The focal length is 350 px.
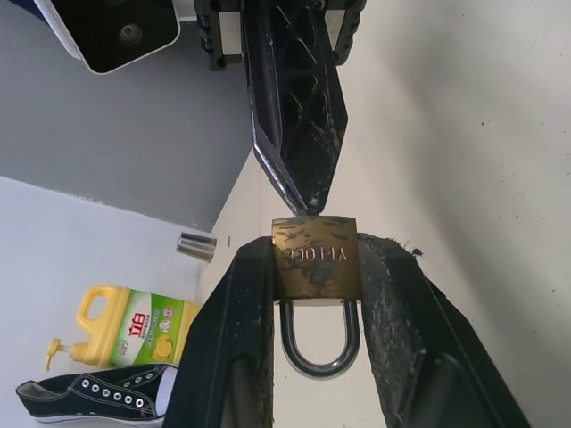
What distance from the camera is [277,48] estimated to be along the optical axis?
103 millimetres

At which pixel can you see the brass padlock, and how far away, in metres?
(318,258), 0.091 metres

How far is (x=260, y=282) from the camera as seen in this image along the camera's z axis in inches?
2.83

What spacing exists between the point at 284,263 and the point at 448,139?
13.9 centimetres

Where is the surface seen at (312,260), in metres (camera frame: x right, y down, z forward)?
(0.007, 0.012, 0.091)

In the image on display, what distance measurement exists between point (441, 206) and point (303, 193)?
4.22 inches

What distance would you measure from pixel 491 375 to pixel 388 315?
0.065 feet

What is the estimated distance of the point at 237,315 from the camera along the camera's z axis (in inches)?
2.54

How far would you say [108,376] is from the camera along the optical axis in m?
0.446

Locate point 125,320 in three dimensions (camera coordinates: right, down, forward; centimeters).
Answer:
(-23.9, 15.6, 51.9)

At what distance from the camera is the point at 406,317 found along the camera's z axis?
2.48 inches

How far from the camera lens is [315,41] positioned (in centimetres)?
10.7

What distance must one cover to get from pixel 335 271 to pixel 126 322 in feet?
1.694

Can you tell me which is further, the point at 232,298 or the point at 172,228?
the point at 172,228

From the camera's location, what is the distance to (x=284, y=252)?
94 millimetres

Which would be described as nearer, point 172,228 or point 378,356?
point 378,356

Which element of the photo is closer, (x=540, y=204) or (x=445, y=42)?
(x=540, y=204)

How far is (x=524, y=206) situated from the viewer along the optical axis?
5.40 inches
